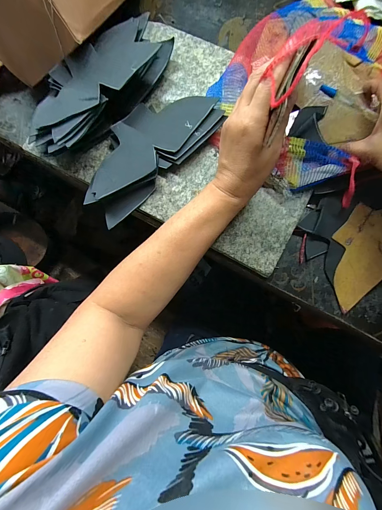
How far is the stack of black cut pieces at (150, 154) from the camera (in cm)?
32.3
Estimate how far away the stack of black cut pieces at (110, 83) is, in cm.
32.2
